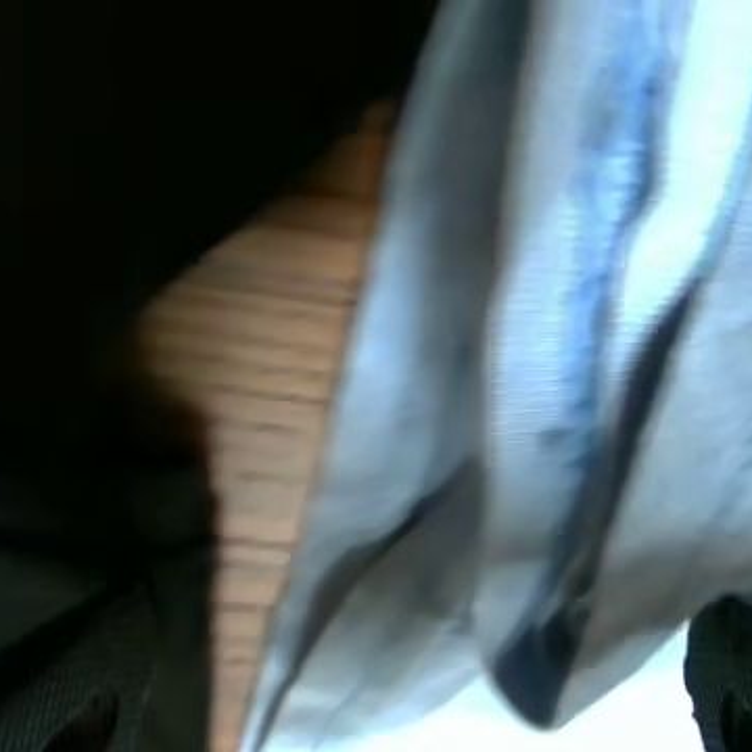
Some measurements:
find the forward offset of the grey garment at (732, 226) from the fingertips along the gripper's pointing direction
8mm
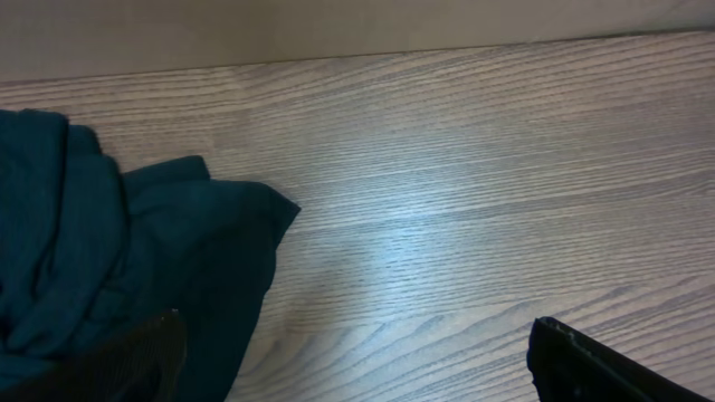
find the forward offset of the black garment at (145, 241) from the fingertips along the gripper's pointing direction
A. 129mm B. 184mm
B
